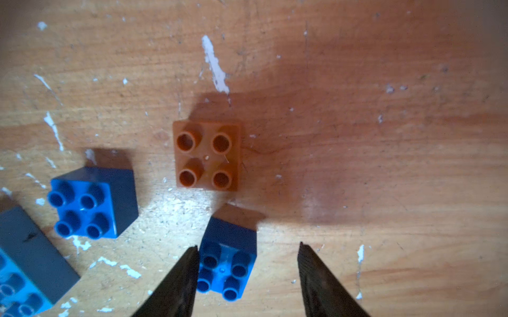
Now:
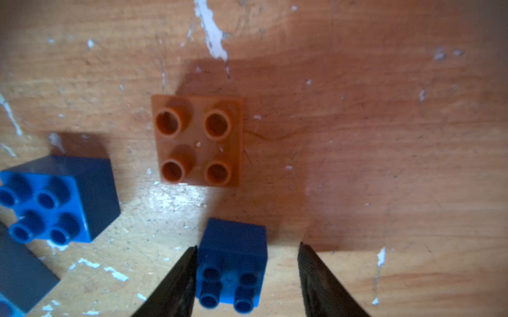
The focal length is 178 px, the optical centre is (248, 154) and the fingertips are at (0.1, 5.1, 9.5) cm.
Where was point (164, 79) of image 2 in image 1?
[180, 107]
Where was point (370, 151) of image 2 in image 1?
[344, 163]
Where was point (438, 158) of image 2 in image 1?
[398, 168]
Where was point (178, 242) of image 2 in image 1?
[186, 241]
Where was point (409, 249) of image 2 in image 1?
[384, 246]
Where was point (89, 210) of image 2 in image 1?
[116, 211]
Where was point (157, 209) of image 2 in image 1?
[170, 212]
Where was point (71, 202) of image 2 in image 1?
[104, 203]
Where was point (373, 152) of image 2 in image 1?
[346, 163]
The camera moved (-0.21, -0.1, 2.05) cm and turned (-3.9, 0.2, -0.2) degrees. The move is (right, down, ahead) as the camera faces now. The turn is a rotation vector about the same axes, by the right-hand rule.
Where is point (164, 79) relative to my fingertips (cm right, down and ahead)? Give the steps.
Match in image 1: (180, 107)
Lens distortion: small
Without the rotation = (180, 107) rotated by (3.9, -0.2, 0.2) degrees = (178, 93)
Shift in x = 178 - 164 = 14 px
Pixels from centre = 178 - 248 = -70 px
Depth = (focal length · move right - pixels from centre · move ahead) / shift = (178 · (-0.21) - (-70) · 2.05) / 14 = (-37.38 - (-143.5)) / 14 = 106.12 / 14 = 7.6 cm
Right of the camera ≈ -3.6 cm
Down from the camera ≈ -3.0 cm
From the fingertips = (right, down, depth) - fingertips = (-3.6, -3.0, 7.6) - (0.1, 5.1, 9.5) = (-3.7, -8.1, -1.9) cm
Between the fingers? no
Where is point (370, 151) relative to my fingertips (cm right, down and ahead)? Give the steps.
Match in image 1: (344, 163)
Lens distortion: small
Without the rotation = (344, 163) rotated by (3.9, -0.2, 0.2) degrees = (343, 151)
Shift in x = 343 - 370 = -27 px
Pixels from centre = 343 - 248 = 95 px
Depth = (focal length · move right - pixels from centre · move ahead) / shift = (178 · (-0.21) - 95 · 2.05) / (-27) = (-37.38 - 194.75) / (-27) = -232.13 / (-27) = 8.6 cm
Right of the camera = (x - centre x) · depth / focal length = (370 - 248) · 8.6 / 178 = 5.9 cm
Down from the camera = (y - centre y) · depth / focal length = (151 - 154) · 8.6 / 178 = -0.1 cm
From the fingertips = (right, down, depth) - fingertips = (5.9, -0.1, 8.6) - (0.1, 5.1, 9.5) = (5.8, -5.2, -0.9) cm
Between the fingers? no
